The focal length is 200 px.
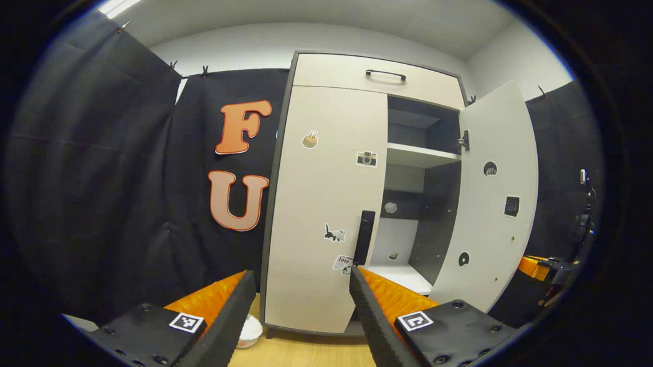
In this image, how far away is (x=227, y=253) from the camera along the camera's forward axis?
98.8 centimetres

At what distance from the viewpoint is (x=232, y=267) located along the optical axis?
99.4 cm

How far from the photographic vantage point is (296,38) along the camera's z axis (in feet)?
3.48

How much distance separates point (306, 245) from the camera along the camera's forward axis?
47.9cm

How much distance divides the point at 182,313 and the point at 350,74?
2.048 feet

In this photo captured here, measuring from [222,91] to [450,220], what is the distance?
1.32m

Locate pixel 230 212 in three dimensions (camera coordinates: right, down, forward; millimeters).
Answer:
(-508, 178, 969)

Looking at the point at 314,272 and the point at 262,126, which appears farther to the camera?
the point at 262,126

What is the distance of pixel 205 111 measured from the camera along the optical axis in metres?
0.95

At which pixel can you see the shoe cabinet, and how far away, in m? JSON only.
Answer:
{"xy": [331, 72], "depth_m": 0.489}

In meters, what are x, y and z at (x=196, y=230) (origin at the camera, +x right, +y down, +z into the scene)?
(-0.759, 0.328, 0.969)

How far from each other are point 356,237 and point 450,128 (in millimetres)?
504

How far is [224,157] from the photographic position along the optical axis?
0.96 metres

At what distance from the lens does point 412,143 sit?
2.594ft

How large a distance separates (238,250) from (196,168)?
0.59 m

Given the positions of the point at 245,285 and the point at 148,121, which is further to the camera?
the point at 148,121

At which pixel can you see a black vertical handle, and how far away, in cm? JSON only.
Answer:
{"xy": [363, 238], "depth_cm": 44.1}

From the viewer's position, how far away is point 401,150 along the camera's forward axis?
1.685ft

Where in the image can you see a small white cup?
(247,331)

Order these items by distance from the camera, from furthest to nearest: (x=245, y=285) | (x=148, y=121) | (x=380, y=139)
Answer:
(x=148, y=121) > (x=380, y=139) > (x=245, y=285)
